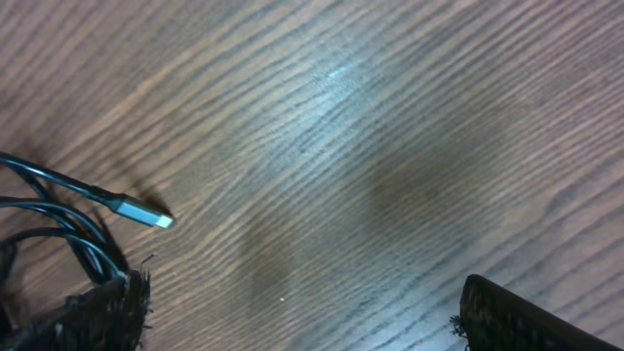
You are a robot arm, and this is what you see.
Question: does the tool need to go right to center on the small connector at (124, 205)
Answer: no

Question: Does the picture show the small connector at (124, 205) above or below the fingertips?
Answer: above

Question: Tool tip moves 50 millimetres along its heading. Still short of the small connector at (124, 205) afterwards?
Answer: yes

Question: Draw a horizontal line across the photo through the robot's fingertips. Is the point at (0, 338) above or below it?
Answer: below

